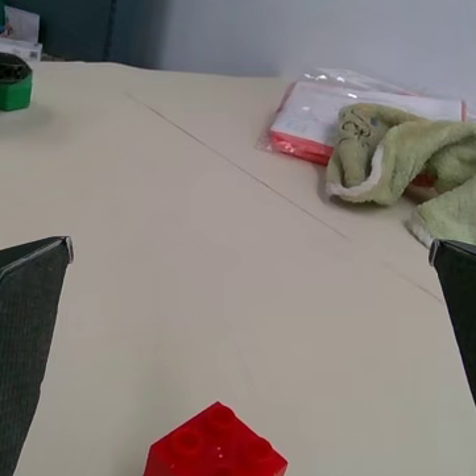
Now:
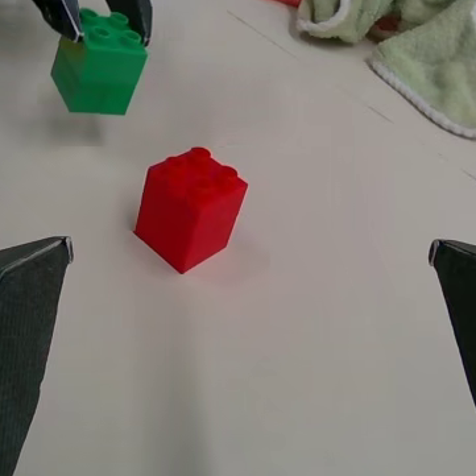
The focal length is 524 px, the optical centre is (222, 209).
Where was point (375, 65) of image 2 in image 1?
[415, 230]
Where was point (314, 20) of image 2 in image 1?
[345, 183]
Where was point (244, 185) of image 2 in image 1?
[282, 464]
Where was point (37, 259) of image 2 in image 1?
on the gripper
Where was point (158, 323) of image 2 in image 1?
out of view
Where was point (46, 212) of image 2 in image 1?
out of view
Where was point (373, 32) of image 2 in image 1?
[409, 190]
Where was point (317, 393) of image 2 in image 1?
out of view
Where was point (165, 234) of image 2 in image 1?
out of view
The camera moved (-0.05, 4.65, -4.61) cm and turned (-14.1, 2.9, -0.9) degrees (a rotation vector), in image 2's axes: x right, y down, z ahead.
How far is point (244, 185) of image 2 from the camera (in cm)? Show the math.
In image 1: (282, 464)
Lens distortion: small
Without the rotation = (282, 464) rotated by (14.1, -2.9, 0.9) degrees = (249, 319)
Shift in y = 319 - 185 = 134 px
Pixels from centre = 319 - 209 = 110 px
Depth = (focal length * move down - pixels from centre * move ahead) / shift = (524 * 4.65 - 110 * (-4.61)) / 134 = (2436.6 - (-507.1)) / 134 = 2943.7 / 134 = 22.0 cm
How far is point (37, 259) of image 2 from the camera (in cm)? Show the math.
In image 1: it moves with the camera, so can't triangulate
Depth: about 8.3 cm
